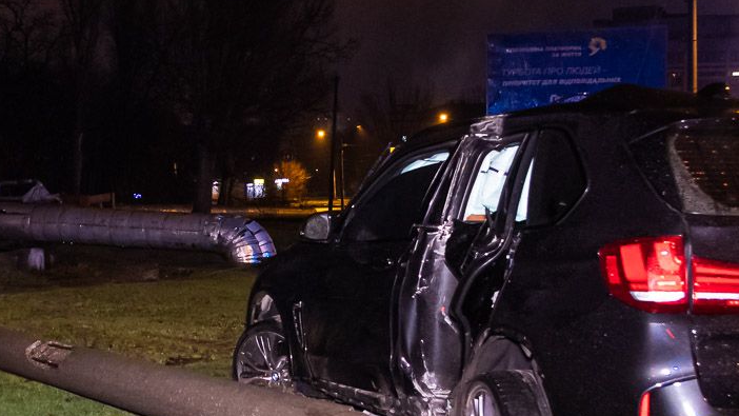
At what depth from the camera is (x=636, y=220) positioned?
3.98 meters

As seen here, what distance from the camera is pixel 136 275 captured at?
20592 mm

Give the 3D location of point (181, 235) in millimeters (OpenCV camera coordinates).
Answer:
(-3049, 448, 18330)

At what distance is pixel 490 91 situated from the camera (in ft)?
112

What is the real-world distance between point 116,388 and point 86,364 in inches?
20.6

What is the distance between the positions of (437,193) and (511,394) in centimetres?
145

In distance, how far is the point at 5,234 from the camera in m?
18.3

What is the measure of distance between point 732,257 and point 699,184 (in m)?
0.32

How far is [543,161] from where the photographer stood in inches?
192

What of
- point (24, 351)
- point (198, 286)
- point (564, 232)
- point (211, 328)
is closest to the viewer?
point (564, 232)

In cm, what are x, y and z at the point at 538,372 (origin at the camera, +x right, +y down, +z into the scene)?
(66, 64, 434)

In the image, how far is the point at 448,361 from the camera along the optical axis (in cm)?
541

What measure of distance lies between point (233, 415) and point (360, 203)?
1455 millimetres

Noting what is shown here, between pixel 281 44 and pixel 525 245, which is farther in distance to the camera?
pixel 281 44

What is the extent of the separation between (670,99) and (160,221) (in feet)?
47.5

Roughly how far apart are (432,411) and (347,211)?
4.96ft

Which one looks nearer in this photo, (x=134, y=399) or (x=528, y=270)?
(x=528, y=270)

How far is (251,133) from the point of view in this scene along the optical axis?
3629 cm

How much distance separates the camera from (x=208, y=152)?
118 feet

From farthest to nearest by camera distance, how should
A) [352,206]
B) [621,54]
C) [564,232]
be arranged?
[621,54]
[352,206]
[564,232]

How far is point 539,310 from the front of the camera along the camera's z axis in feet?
14.3

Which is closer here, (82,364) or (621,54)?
(82,364)

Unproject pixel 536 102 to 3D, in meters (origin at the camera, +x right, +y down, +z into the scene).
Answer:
(5.00, -3.15, 33.61)
